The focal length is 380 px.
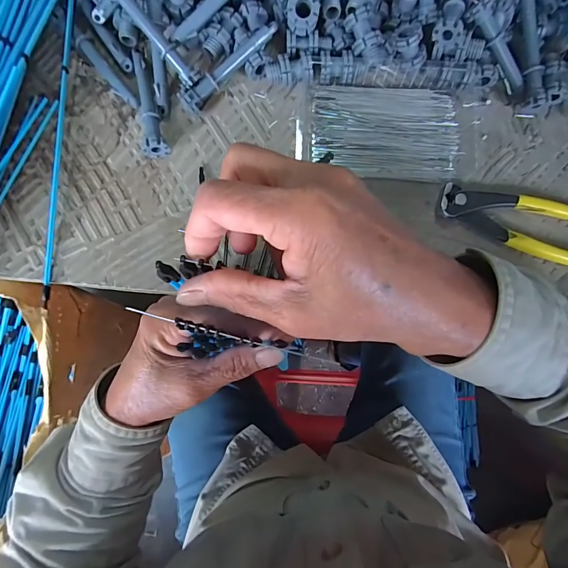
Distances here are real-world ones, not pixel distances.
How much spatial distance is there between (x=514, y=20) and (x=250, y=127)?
0.24 metres

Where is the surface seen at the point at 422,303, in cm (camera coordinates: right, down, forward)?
(5.8, 0.8, 15.5)

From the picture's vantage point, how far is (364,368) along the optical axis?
54.0 centimetres

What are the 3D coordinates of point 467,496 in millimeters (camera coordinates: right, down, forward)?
(239, 275, 469)

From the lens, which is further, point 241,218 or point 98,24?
point 98,24

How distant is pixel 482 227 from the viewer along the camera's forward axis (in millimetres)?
315

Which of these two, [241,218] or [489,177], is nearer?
[241,218]

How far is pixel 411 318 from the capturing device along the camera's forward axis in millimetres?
155

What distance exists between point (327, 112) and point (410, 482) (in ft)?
1.27

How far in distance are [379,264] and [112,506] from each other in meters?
0.25

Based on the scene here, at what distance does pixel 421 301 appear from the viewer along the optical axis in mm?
155

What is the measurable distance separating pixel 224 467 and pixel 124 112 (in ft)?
1.31

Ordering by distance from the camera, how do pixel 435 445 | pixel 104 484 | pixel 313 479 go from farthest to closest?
pixel 435 445, pixel 313 479, pixel 104 484

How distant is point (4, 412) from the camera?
50.0cm

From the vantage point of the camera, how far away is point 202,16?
31.0cm

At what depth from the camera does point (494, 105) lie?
326 mm

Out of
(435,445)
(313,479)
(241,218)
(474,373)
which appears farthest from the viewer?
(435,445)

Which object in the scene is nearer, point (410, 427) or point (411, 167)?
point (411, 167)

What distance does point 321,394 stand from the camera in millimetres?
1029

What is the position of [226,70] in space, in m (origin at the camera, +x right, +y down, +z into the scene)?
(-0.046, -0.174, 0.319)

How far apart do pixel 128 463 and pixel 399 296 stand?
0.21m

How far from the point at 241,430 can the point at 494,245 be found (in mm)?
361

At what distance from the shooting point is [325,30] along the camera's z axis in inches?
12.57
